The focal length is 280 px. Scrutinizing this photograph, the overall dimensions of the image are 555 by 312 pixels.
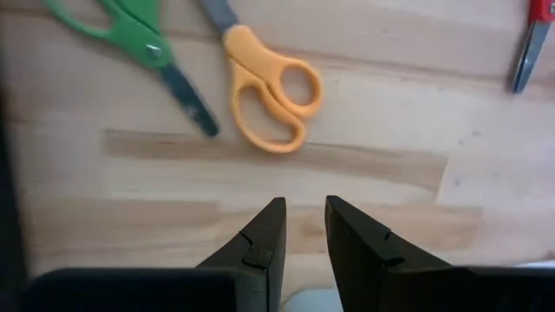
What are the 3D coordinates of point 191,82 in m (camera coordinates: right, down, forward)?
(-0.050, -0.043, 0.158)

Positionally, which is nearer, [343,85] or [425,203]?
[343,85]

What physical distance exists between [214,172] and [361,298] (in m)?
0.12

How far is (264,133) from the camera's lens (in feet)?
0.57

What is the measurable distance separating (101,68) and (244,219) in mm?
121

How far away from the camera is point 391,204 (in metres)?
0.21

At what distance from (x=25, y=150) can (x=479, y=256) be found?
336 millimetres

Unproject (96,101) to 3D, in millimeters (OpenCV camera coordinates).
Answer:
(-100, -31, 152)

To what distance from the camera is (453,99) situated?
0.626 feet

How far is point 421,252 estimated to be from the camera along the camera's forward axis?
6.4 cm

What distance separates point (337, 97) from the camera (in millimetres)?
175

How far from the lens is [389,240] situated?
69mm

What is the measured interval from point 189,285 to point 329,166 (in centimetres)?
16.0

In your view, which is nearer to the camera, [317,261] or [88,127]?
[88,127]

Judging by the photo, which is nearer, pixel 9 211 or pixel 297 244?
pixel 9 211

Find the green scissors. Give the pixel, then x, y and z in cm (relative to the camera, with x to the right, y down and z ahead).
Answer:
(139, 43), at (-7.2, -5.9, 14.2)

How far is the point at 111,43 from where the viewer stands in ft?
0.47

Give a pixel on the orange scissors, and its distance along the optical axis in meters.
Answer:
(269, 87), 0.163 meters

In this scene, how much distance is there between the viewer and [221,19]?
15.1 centimetres
